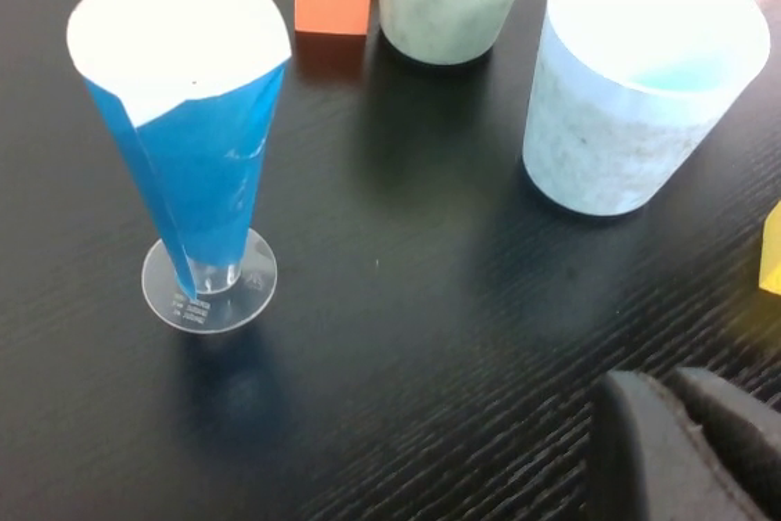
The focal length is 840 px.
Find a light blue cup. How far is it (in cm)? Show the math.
Position in the image: (652, 40)
Opposite edges: (547, 9), (701, 139)
Apparent span = sqrt((701 - 547)^2 + (139 - 9)^2) = 202 px
True span: about 7.8 cm
Distance = focal length * true span / apparent span = 840 * 7.8 / 202 = 32.4 cm
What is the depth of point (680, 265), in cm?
36.1
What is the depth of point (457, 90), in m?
0.42
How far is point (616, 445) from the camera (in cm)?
10.3
